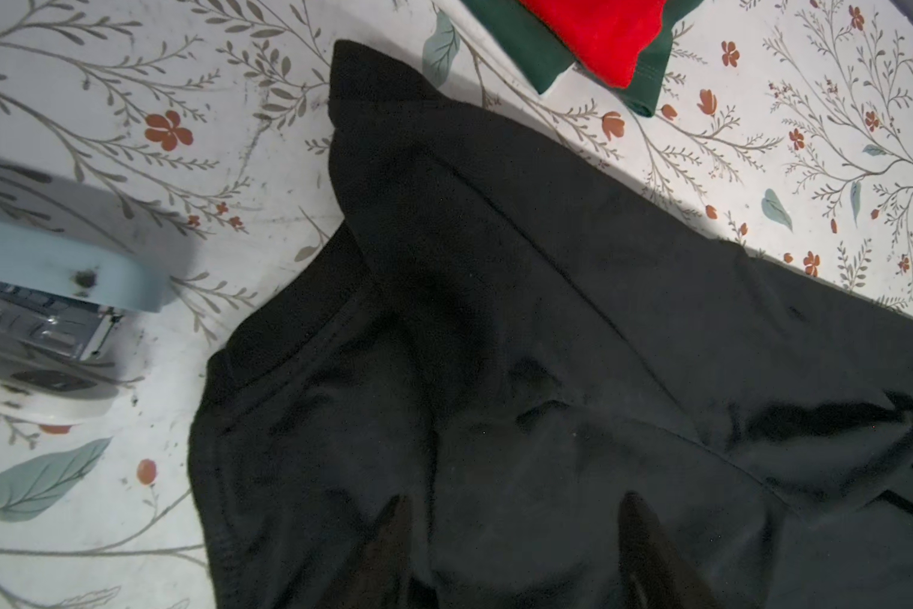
What's the distance between the gripper's fingertips and the cloth at (518,355), in inches? Just the number. 3.3
